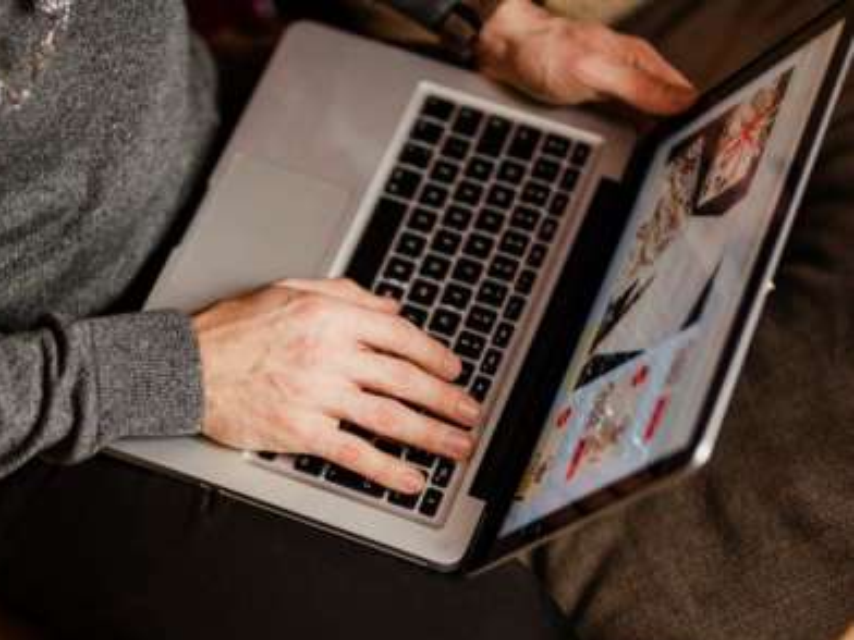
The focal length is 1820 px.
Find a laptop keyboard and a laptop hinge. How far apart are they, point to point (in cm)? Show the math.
Laptop keyboard: at (458, 255), depth ≈ 106.4 cm
Laptop hinge: at (552, 353), depth ≈ 103.5 cm
Offset in the image plane ≈ 7.7 cm
Depth offset = 106.4 − 103.5 = 2.9 cm
Straight-line distance = √(offset in the image plane² + depth offset²) = √(7.7² + 2.9²) = 8.2 cm
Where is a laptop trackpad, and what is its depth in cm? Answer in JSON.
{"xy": [253, 234], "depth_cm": 107.8}
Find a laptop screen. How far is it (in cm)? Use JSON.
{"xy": [672, 292], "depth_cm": 93.7}
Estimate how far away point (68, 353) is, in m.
0.966
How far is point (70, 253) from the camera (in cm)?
102.2
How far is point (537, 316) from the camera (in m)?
1.040
